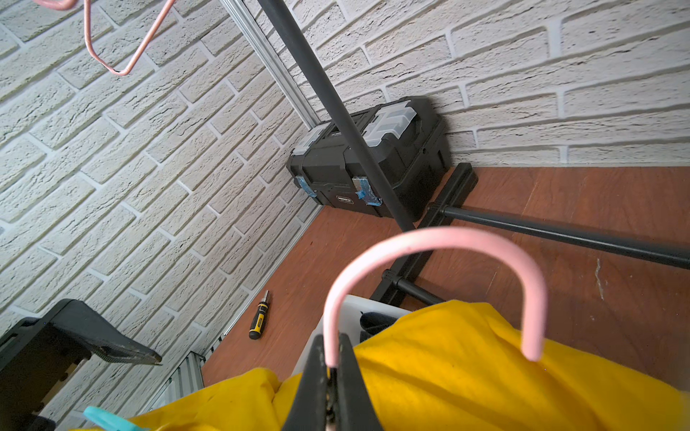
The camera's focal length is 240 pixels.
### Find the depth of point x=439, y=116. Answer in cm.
49.7 cm

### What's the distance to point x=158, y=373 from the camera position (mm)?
658 mm

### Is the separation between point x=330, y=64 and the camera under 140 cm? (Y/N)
Y

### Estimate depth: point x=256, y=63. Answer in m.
0.711 m

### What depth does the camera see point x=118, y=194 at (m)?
0.562 m

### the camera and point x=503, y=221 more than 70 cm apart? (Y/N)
N

